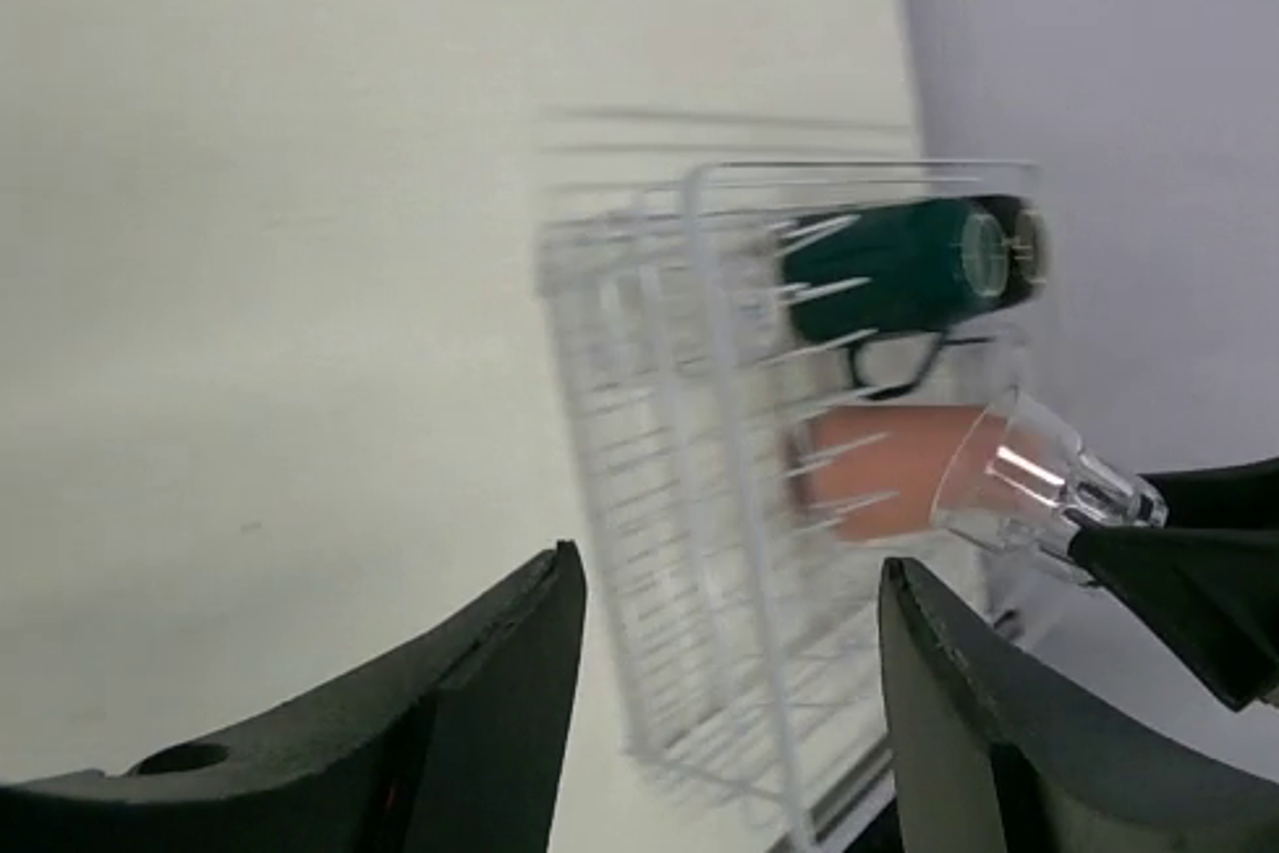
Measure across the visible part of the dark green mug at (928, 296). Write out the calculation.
Physical size ~ 12.6 cm
Opposite edges: (788, 315), (1006, 286)
Apparent size = sqrt((1006 - 788)**2 + (315 - 286)**2) = 220 px
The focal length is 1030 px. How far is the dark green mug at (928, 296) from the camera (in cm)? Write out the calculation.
Depth = focal length * physical size / apparent size = 1030 * 12.6 / 220 = 59.0 cm
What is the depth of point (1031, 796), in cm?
6.7
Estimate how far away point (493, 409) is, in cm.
45.3
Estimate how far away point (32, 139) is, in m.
0.309
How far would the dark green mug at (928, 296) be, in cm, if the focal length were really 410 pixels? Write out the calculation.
Depth = focal length * physical size / apparent size = 410 * 12.6 / 220 = 23.5 cm
